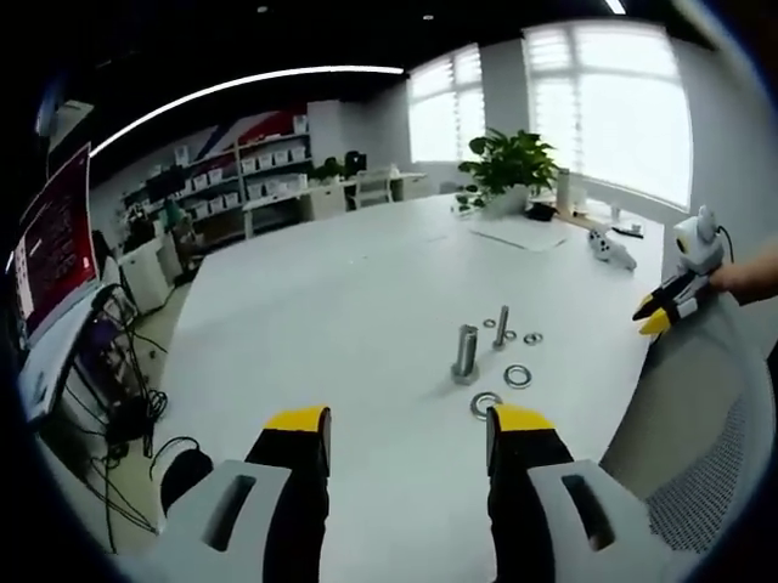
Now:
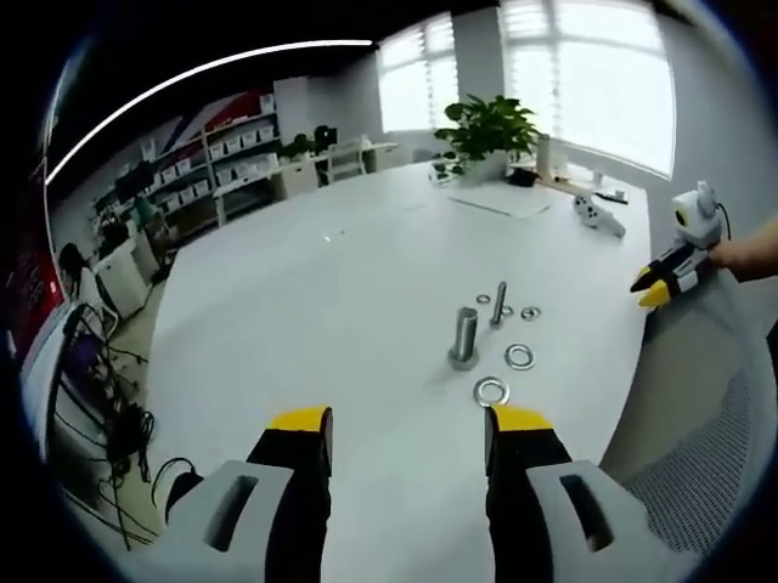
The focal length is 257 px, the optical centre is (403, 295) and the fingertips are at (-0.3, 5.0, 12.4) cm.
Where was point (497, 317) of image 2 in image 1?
[500, 340]
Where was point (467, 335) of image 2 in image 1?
[468, 351]
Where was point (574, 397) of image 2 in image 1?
[568, 417]
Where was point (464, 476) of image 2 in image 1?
[465, 482]
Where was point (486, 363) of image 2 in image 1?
[486, 380]
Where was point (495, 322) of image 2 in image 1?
[498, 344]
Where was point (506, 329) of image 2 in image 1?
[508, 351]
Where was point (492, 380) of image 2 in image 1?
[489, 395]
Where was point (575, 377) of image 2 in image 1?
[571, 398]
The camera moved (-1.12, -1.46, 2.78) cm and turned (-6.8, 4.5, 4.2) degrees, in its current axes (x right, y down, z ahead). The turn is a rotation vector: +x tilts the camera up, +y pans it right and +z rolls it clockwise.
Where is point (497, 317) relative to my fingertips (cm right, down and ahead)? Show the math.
Same point in image 1: (500, 340)
Lens distortion: too large to triangulate
Depth by eye ≈ 28.8 cm
Right of the camera ≈ 11.1 cm
Down from the camera ≈ 2.6 cm
Offset = (right, down, depth) - fingertips = (11.1, 2.6, 28.8) - (-0.3, 5.0, 12.4) = (11.4, -2.4, 16.4) cm
Is that point where the fingertips would close? no
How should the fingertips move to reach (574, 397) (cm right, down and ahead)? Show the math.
Same point in image 1: (568, 417)
Lens distortion: large, but it mostly cancels out here
Corrected for the turn = (568, 417) rotated by (6.8, -4.5, -4.2) degrees = (541, 367)
Parallax in x = 541 - 574 = -33 px
Pixels from centre = 541 - 403 = 138 px
Depth = (focal length × move right - pixels from centre × move ahead) / parallax = (257 × (-1.12) - 138 × 2.78) / (-33) = (-287.84 - 383.64) / (-33) = -671.48 / (-33) = 20.3 cm
Right of the camera ≈ 17.4 cm
Down from the camera ≈ 10.3 cm
Offset = (right, down, depth) - fingertips = (17.4, 10.3, 20.3) - (-0.3, 5.0, 12.4) = (17.7, 5.3, 7.9) cm
Is that point where the fingertips would close? no
